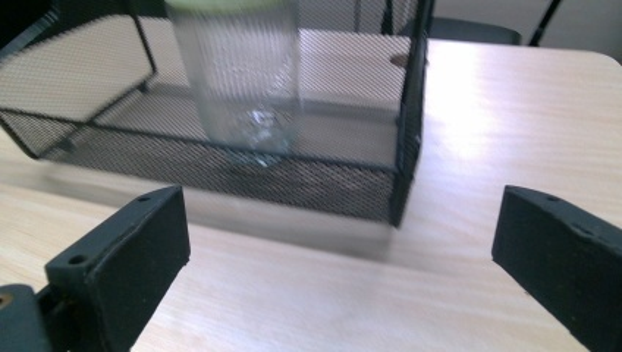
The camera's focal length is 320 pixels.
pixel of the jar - x=242, y=81
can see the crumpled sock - no
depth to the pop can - not in view
